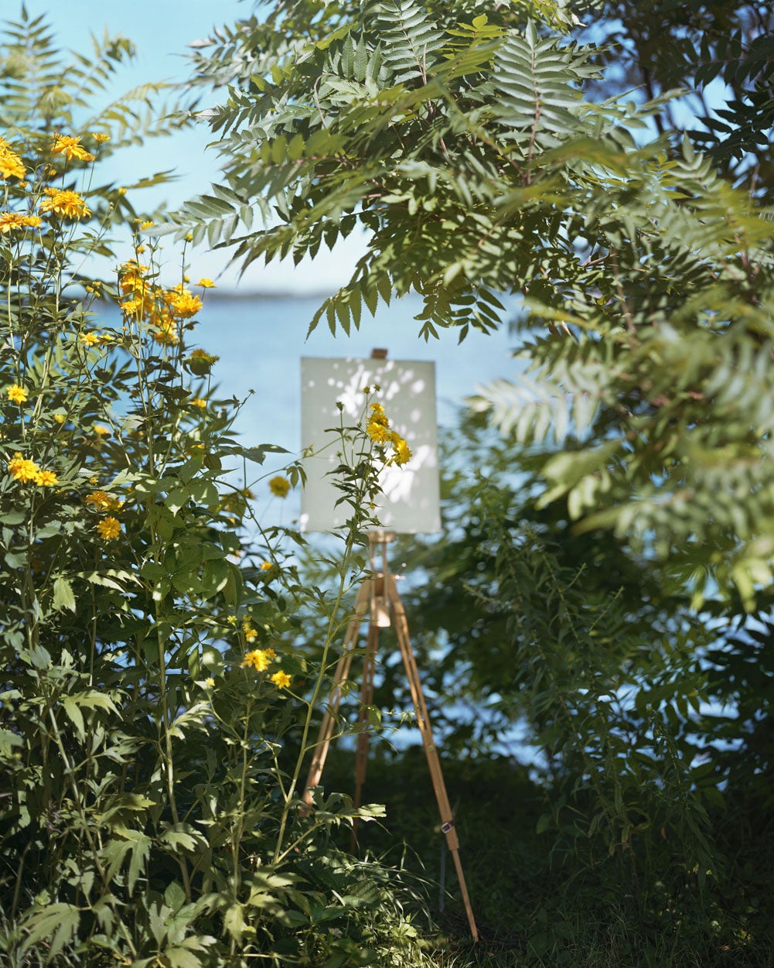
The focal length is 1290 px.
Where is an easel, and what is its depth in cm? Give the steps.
Pixel: (385, 616)
Endpoints: (370, 535), (475, 938)
Size in pixels = √((475 - 370)² + (938 - 535)²) = 416 px
Physical size ≈ 113.8 cm
Distance from the camera = focal length · physical size / size in pixels = 1290 · 113.8 / 416 = 352.9 cm
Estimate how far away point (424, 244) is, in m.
2.742
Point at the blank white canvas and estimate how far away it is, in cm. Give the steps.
Pixel: (404, 417)
Endpoints: (351, 359), (392, 529)
Size in pixels = √((392 - 351)² + (529 - 359)²) = 175 px
Physical size ≈ 51.4 cm
Distance from the camera = focal length · physical size / size in pixels = 1290 · 51.4 / 175 = 378.9 cm
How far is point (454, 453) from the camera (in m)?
5.394
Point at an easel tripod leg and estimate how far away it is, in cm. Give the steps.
Pixel: (428, 743)
Endpoints: (388, 575), (475, 938)
Size in pixels = √((475 - 388)² + (938 - 575)²) = 373 px
Physical size ≈ 99.2 cm
Distance from the camera = focal length · physical size / size in pixels = 1290 · 99.2 / 373 = 343.1 cm
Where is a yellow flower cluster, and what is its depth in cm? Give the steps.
Pixel: (156, 302)
Endpoints: (119, 272), (216, 357)
Size in pixels = √((216 - 119)² + (357 - 272)²) = 129 px
Physical size ≈ 30.2 cm
Distance from the camera = focal length · physical size / size in pixels = 1290 · 30.2 / 129 = 302.0 cm
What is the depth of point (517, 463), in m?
5.099
